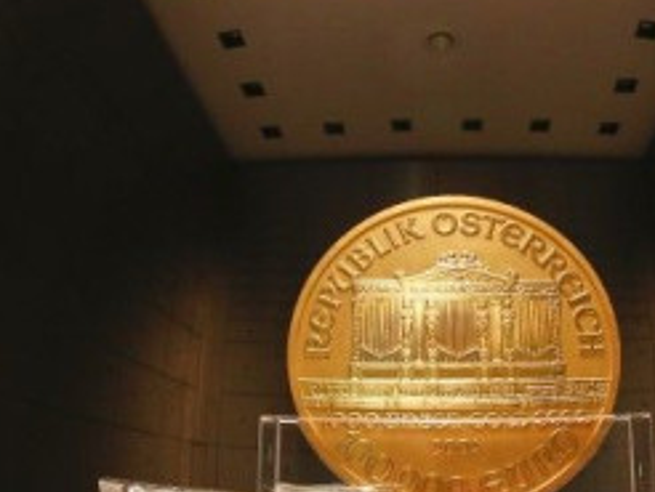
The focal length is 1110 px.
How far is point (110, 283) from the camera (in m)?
1.117
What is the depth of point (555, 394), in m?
1.213
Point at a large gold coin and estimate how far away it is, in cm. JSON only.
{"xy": [453, 357], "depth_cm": 127.7}
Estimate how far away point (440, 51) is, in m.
1.122
